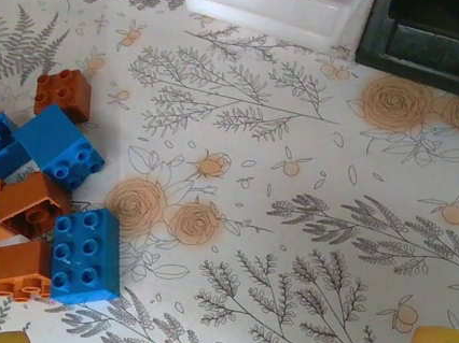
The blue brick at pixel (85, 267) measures 3.5 cm across.
